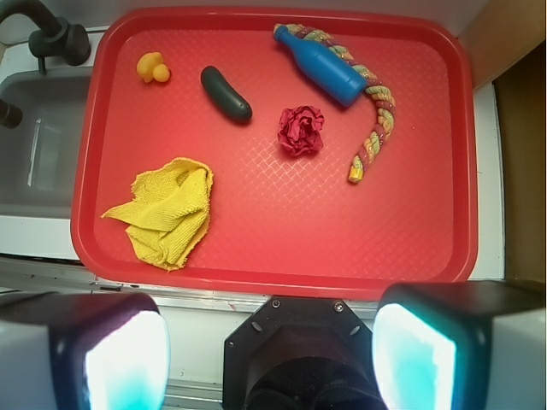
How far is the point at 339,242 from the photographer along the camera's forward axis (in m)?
0.29

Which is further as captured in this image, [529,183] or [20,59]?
[20,59]

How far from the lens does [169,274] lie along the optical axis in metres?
0.28

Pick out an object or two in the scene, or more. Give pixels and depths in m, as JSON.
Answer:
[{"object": "yellow duck", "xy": [153, 68], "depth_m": 0.296}, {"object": "bar", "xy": [225, 93], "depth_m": 0.287}]

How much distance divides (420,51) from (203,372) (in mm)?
426

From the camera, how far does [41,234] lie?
0.31m

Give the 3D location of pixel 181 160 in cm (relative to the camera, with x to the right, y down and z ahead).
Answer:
(-7.5, -4.7, 26.9)

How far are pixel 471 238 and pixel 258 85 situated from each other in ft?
0.90

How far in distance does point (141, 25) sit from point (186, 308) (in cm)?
32.4

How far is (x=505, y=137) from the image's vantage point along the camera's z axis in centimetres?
29.9

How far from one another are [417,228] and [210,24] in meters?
0.32

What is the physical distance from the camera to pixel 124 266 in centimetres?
28.5

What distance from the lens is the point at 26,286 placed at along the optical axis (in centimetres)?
30.2

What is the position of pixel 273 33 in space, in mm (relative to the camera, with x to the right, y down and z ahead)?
(15, -193, 303)

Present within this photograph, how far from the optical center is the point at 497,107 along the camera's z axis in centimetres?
31.0

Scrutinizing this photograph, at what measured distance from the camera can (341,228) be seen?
0.946 feet
